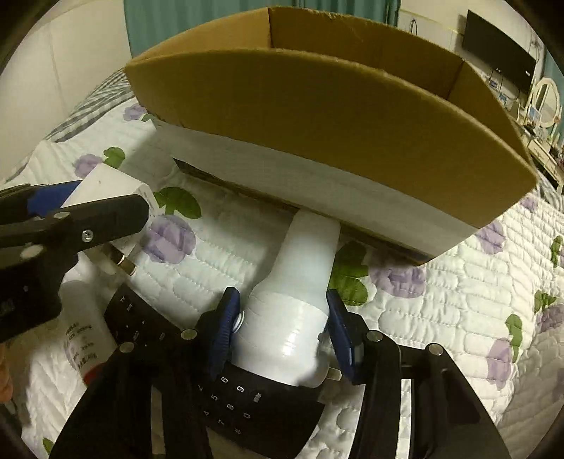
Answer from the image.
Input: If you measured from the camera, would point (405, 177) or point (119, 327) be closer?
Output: Point (405, 177)
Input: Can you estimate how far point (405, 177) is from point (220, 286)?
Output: 11.6 centimeters
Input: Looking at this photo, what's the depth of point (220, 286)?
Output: 12.8 centimeters
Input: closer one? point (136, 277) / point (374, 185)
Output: Point (374, 185)
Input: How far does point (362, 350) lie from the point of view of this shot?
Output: 7.2 centimeters
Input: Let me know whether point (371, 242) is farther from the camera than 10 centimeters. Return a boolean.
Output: True
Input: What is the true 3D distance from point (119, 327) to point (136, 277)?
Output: 3.9 centimeters
